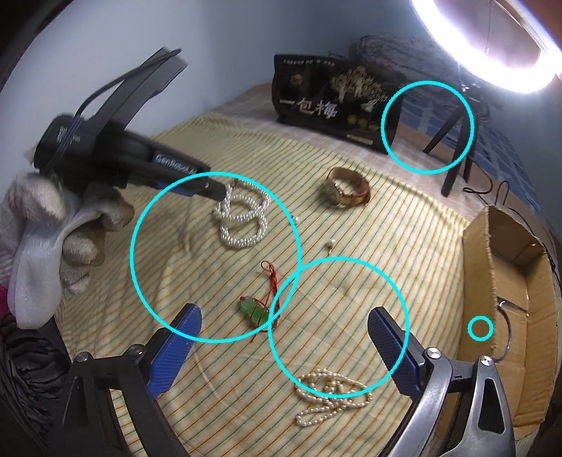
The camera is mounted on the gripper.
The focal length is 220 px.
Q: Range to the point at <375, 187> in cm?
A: 27.0 centimeters.
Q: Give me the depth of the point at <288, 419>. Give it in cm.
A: 13.1 centimeters.
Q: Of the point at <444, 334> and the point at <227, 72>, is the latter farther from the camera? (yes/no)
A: Yes.
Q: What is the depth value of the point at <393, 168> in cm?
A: 30.2 centimeters.
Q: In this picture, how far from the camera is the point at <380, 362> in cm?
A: 15.3 centimeters.
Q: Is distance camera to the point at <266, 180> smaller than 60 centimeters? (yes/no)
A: Yes.
